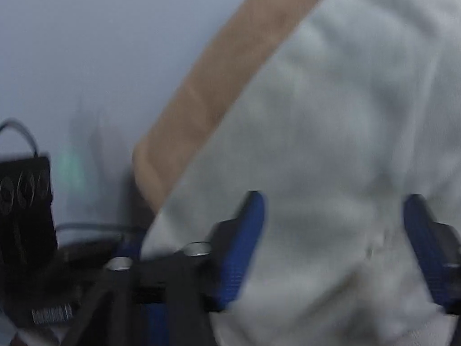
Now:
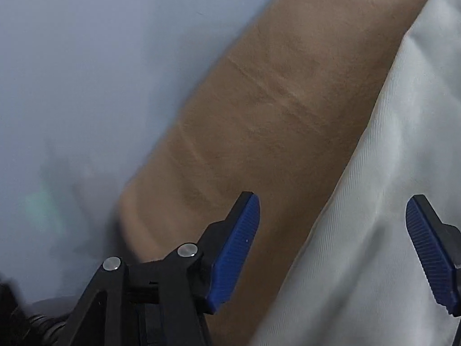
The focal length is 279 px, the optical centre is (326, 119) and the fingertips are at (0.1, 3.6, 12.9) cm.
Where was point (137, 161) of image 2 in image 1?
[151, 120]
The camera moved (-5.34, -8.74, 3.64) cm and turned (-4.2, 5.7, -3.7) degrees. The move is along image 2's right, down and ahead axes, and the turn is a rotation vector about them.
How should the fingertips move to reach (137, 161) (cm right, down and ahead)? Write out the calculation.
Match in image 1: (151, 120)
Lens distortion: too large to triangulate
Depth by eye: about 26.8 cm
Right of the camera: about -22.1 cm
Down from the camera: about 4.9 cm
Offset = (right, down, depth) - fingertips = (-22.1, 4.9, 26.8) - (0.1, 3.6, 12.9) = (-22.2, 1.3, 13.9) cm
Is that point where the fingertips would close? no
